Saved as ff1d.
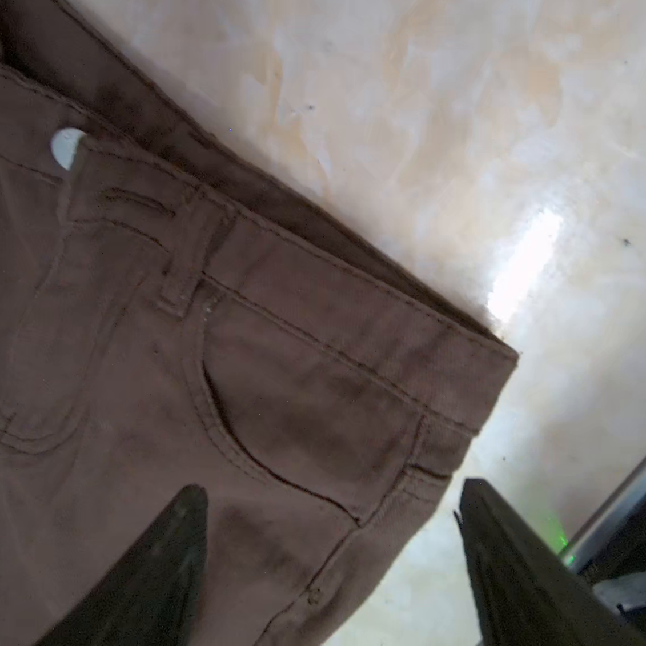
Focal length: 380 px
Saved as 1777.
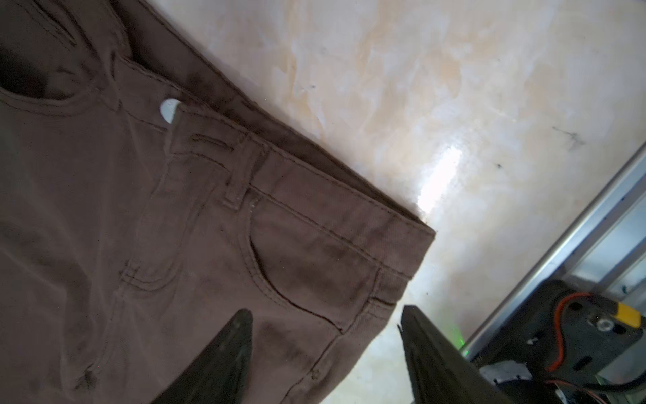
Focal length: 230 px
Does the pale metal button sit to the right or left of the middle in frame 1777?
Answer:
Left.
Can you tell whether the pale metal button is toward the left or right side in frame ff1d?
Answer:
Left.
